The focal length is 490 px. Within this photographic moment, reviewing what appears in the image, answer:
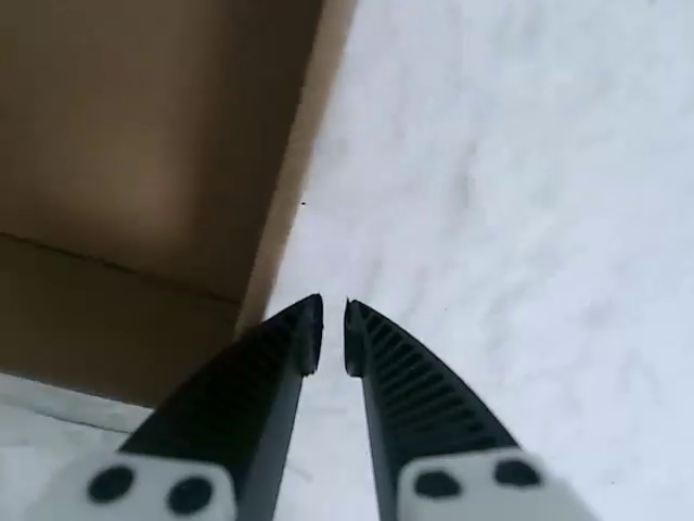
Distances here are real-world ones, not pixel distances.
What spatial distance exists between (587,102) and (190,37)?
111 mm

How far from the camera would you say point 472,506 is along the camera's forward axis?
7.1 centimetres

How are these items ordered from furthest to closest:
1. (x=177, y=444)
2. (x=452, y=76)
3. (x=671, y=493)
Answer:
(x=671, y=493) > (x=452, y=76) > (x=177, y=444)

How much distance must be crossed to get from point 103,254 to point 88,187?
0.078ft

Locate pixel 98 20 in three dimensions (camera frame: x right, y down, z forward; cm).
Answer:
(-7.2, -6.7, 13.5)

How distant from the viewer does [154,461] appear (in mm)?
77

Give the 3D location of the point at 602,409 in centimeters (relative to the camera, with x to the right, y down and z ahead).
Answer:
(9.1, 5.5, 18.2)

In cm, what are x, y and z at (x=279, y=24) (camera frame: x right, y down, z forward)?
(-2.1, -6.4, 13.4)

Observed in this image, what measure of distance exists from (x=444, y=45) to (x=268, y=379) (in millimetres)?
94

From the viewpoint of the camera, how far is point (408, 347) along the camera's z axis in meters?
0.115

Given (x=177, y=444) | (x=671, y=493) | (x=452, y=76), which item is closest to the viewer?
(x=177, y=444)

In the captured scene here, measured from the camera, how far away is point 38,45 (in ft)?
0.455

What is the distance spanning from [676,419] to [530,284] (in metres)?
0.084

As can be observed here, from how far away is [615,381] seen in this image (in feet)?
0.575

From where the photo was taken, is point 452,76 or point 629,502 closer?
point 452,76

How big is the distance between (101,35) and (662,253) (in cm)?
17.9

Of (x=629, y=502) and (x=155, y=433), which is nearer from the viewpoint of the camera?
(x=155, y=433)

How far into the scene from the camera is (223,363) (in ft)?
0.354

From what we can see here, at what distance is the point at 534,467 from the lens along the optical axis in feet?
0.257

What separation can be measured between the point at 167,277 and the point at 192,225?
2.2cm

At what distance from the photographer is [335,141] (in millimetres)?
143

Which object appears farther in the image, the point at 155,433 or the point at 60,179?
the point at 60,179

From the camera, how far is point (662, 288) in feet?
0.523
